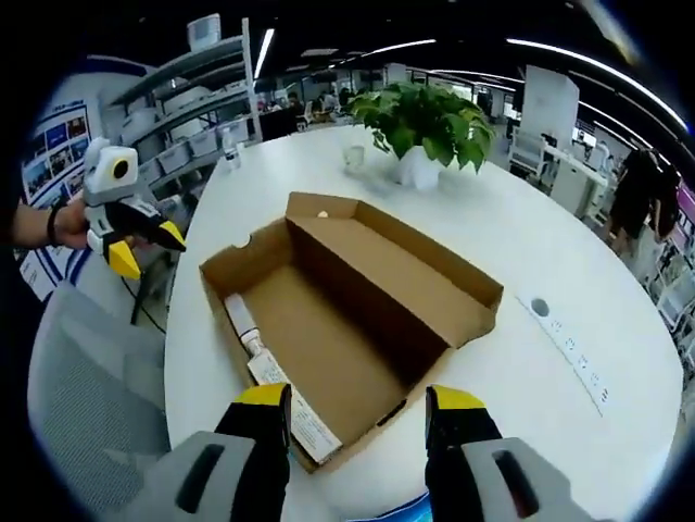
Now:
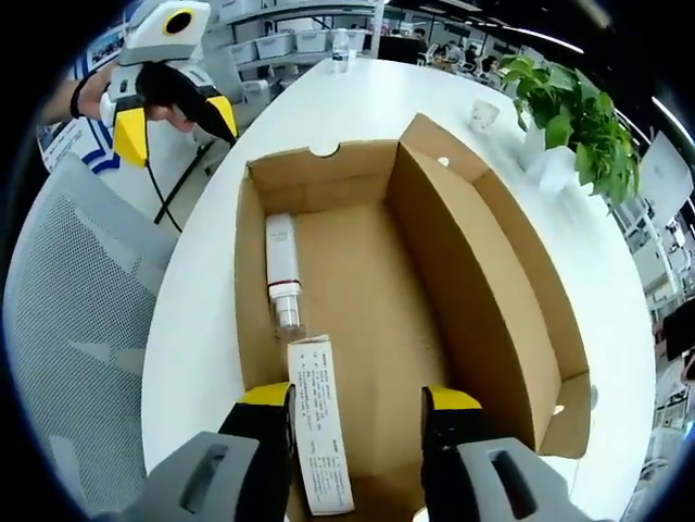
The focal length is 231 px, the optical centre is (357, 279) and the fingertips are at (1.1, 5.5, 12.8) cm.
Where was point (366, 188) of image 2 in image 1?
[278, 256]
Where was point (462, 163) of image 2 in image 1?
[337, 209]
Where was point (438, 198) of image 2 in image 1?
[323, 247]
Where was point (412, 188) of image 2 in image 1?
[305, 243]
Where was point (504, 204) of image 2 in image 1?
[381, 220]
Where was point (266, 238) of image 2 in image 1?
[228, 311]
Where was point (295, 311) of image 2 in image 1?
[262, 345]
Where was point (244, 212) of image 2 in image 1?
[212, 300]
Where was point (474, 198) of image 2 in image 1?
[356, 229]
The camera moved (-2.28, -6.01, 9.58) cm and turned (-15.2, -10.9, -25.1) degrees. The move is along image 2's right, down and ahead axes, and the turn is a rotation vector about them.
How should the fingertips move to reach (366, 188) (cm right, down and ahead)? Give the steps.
Match in image 1: (278, 256)
Lens distortion: too large to triangulate
Estimated depth: about 24.4 cm
Right of the camera: about 1.0 cm
Down from the camera: about -10.2 cm
Offset = (right, down, depth) - fingertips = (1.0, -10.2, 24.4) - (1.1, 5.5, 12.8) = (-0.1, -15.7, 11.6) cm
Between the fingers? no
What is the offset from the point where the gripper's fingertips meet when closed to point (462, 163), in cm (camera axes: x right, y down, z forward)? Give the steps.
Match in image 1: (337, 209)
Lens distortion: too large to triangulate
Estimated depth: about 24.6 cm
Right of the camera: about 13.3 cm
Down from the camera: about -14.9 cm
Offset = (right, down, depth) - fingertips = (13.3, -14.9, 24.6) - (1.1, 5.5, 12.8) = (12.2, -20.4, 11.8) cm
Between the fingers? no
